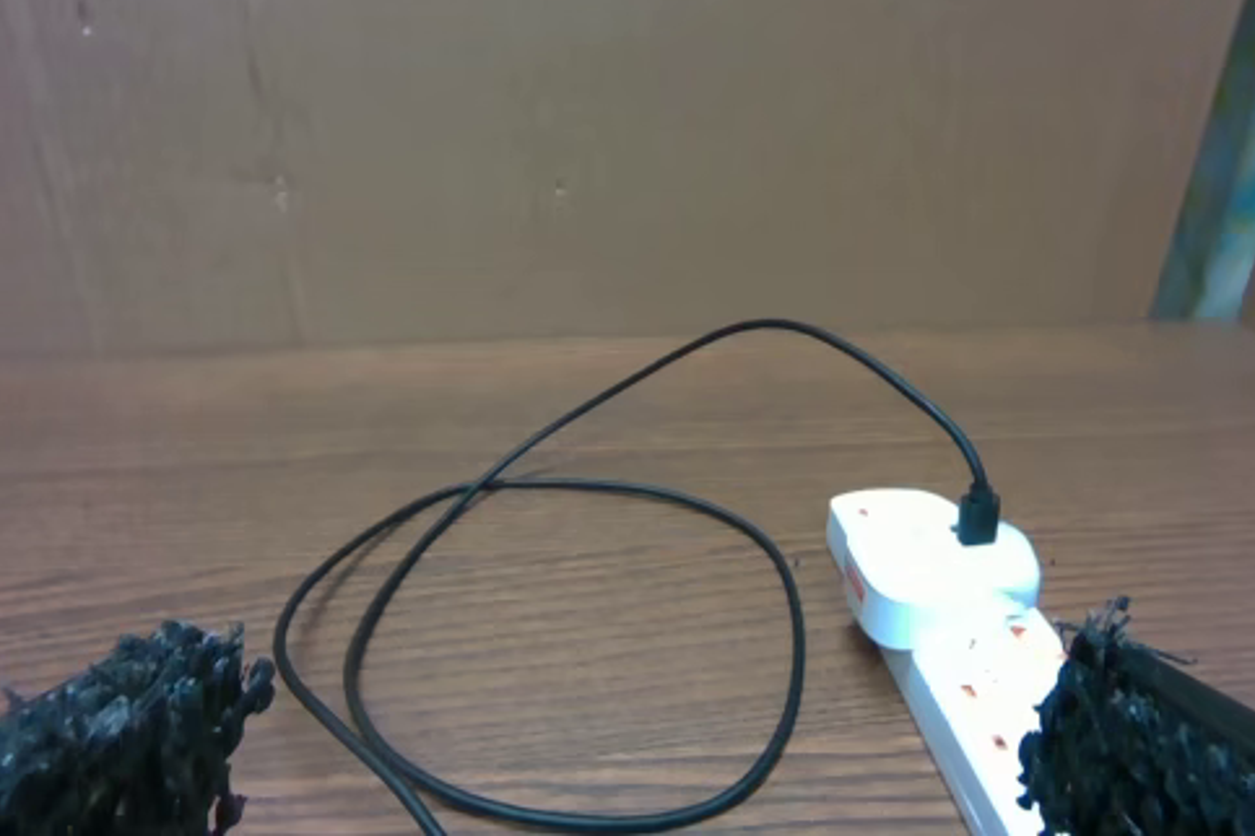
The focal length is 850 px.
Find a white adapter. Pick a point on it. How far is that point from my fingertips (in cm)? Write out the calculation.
Where the fingertips would meet: at (650, 674), depth ≈ 9.5 cm
White adapter: at (939, 593), depth ≈ 30.6 cm
Ahead = object depth - fingertip depth = 30.6 - 9.5 = 21.1 cm
Right of the fingertips ≈ 10.5 cm
Down from the fingertips ≈ 4.8 cm
Total distance = √(ahead² + right² + down²) = √(21.1² + 10.5² + 4.8²) = 24.1 cm
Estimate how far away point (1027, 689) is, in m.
0.29
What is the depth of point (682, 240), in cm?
61.7
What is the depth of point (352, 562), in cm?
40.0
